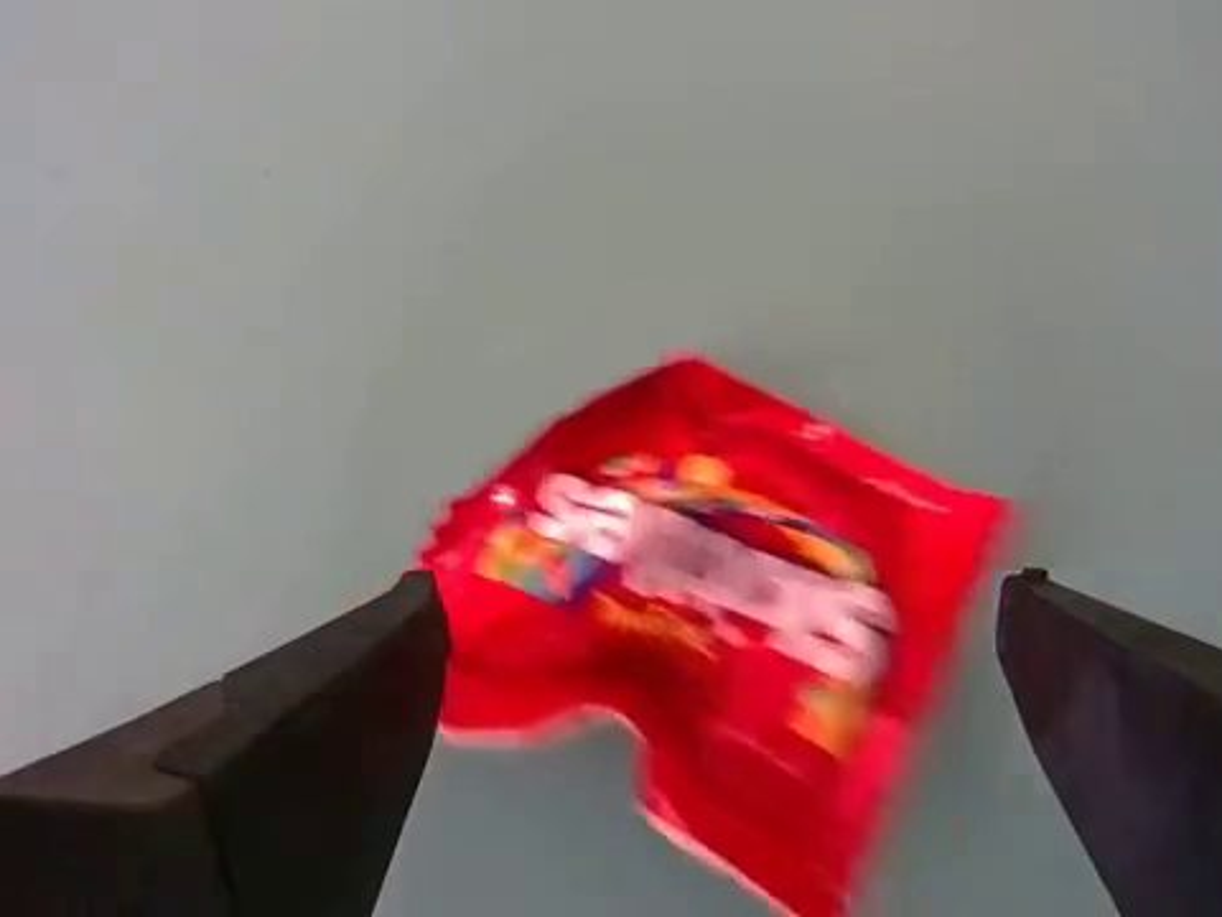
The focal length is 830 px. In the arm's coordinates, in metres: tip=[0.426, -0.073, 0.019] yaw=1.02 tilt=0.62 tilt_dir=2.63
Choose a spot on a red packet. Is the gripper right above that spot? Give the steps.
Red packet: at (709, 599)
Where the gripper would land: (725, 620)
Error right in the image ≈ -0.003 m
Error up in the image ≈ 0.003 m
Image right, in the arm's axes = (cos(yaw), sin(yaw)) = (cos(1.02), sin(1.02)) = (0.523, 0.852)
Image up, in the arm's axes = (-sin(yaw), cos(yaw)) = (-0.852, 0.523)
Move = error right × image right + error up × image up = -0.003 × (0.523, 0.852) + 0.003 × (-0.852, 0.523) = (-0.004, -0.001) m
Target = tip + move = (0.426, -0.073) + (-0.004, -0.001) = (0.422, -0.074) m
Length of the move = √((-0.004)² + (-0.001)²) = 0.004 m
Lined up (within 0.02 m)? 0.004 < 0.02, so yes
